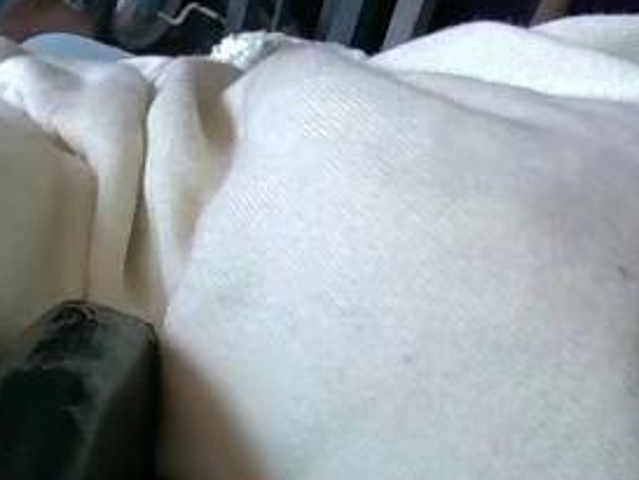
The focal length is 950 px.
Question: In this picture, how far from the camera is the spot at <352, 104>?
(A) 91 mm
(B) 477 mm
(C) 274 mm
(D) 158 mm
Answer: A

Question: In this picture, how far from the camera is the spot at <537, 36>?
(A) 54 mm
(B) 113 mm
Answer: B

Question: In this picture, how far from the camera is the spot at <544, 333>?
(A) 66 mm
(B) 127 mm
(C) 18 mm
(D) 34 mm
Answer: A

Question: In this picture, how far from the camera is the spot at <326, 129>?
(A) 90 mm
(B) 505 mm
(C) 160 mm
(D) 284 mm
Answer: A

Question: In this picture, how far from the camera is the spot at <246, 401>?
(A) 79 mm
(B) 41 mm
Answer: A

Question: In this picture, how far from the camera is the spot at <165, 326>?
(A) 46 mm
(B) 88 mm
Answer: B

